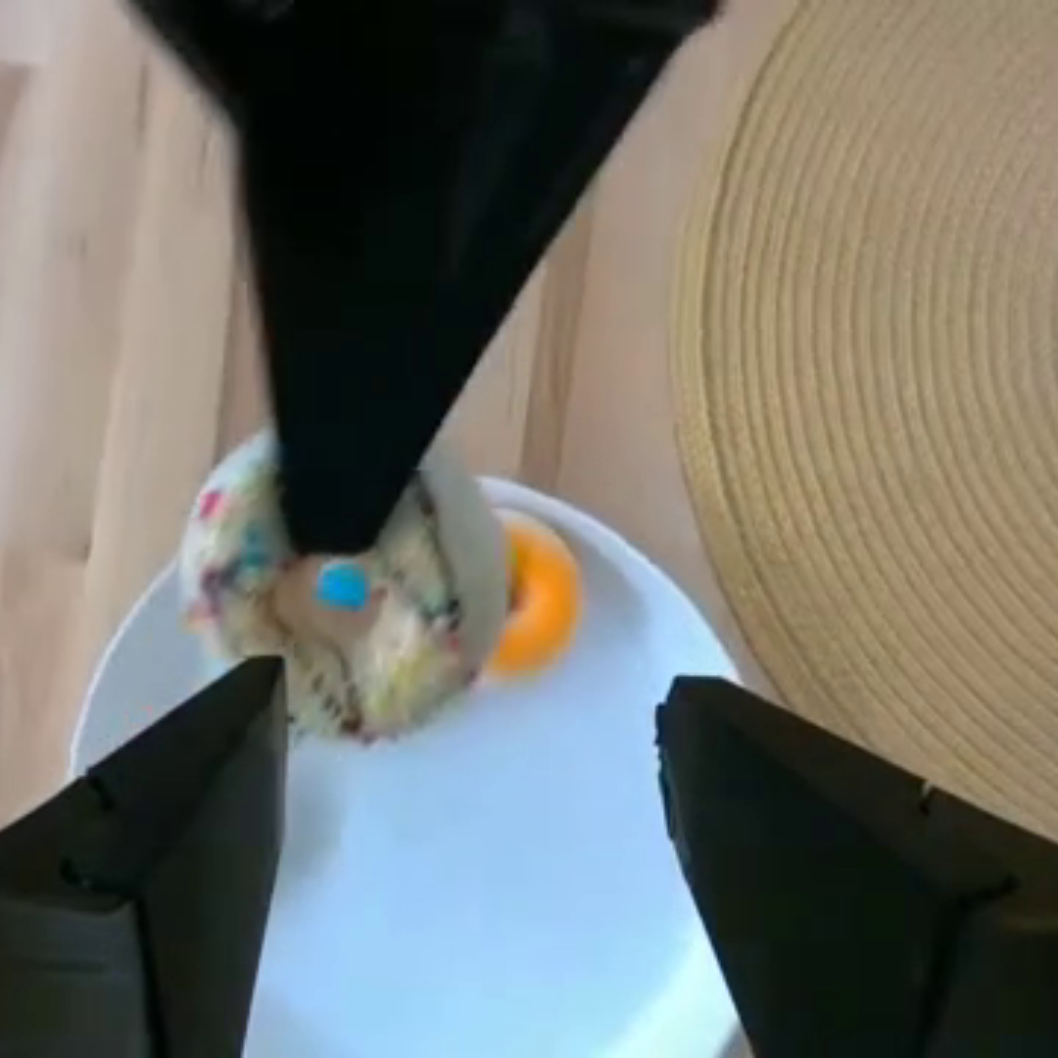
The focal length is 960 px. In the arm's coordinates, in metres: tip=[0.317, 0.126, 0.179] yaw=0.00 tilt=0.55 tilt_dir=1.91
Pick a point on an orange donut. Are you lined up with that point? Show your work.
Orange donut: pixel (548, 589)
Going straight down, the gripper lands at: (555, 702)
Gap right in the picture ≈ 0.000 m
Gap up in the picture ≈ 0.029 m
Picture right, in the arm's axes = (cos(yaw), sin(yaw)) = (cos(0.00), sin(0.00)) = (1.000, 0.000)
Picture up, in the arm's axes = (-sin(yaw), cos(yaw)) = (0.000, 1.000)
Move = gap right × picture right + gap up × picture up = 0.000 × (1.000, 0.000) + 0.029 × (0.000, 1.000) = (0.000, 0.029) m
New position = tip + move = (0.317, 0.126) + (0.000, 0.029) = (0.317, 0.155) m
Distance to move = √(0.000² + 0.029²) = 0.029 m
Lined up (within 0.02 m)? 0.029 ≥ 0.02, so no
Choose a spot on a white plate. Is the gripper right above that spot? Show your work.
White plate: pixel (489, 936)
Going straight down, the gripper lands at: (555, 702)
Gap right in the picture ≈ -0.021 m
Gap up in the picture ≈ -0.065 m
Picture right, in the arm's axes = (cos(yaw), sin(yaw)) = (cos(0.00), sin(0.00)) = (1.000, 0.000)
Picture up, in the arm's axes = (-sin(yaw), cos(yaw)) = (0.000, 1.000)
Move = gap right × picture right + gap up × picture up = -0.021 × (1.000, 0.000) + (-0.065) × (0.000, 1.000) = (-0.021, -0.065) m
New position = tip + move = (0.317, 0.126) + (-0.021, -0.065) = (0.296, 0.061) m
Distance to move = √((-0.021)² + (-0.065)²) = 0.068 m
Lined up (within 0.02 m)? 0.068 ≥ 0.02, so no
